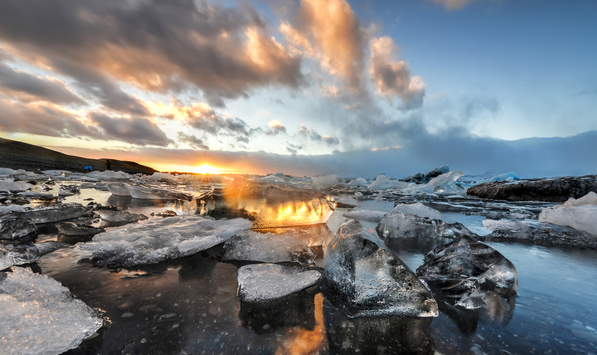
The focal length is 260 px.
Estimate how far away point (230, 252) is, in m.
1.095
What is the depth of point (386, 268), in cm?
79.3
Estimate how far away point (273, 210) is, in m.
1.759
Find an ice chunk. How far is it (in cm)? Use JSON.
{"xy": [160, 240], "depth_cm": 113.7}
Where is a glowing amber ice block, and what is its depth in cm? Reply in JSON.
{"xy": [263, 204], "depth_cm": 178.7}
